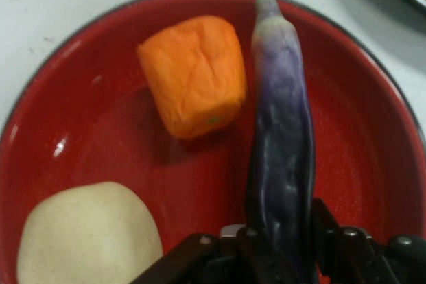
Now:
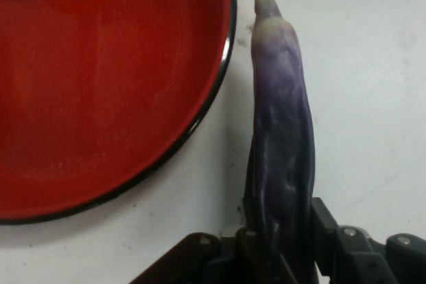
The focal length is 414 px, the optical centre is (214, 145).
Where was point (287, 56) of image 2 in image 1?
moved
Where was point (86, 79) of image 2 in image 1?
hidden
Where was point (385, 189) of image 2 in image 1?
out of view
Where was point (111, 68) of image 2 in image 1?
hidden
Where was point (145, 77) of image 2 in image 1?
hidden
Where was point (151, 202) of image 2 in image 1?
out of view
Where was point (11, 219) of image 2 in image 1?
out of view
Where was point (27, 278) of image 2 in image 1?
out of view
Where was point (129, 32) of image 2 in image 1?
hidden
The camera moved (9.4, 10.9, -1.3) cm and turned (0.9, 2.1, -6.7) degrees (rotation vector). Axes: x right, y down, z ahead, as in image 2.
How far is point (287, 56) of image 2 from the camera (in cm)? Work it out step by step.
In image 1: it moved, so can't triangulate
Estimated depth: about 17.6 cm
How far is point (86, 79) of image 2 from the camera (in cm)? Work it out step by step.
In image 1: hidden, so can't triangulate
Estimated depth: about 26.5 cm
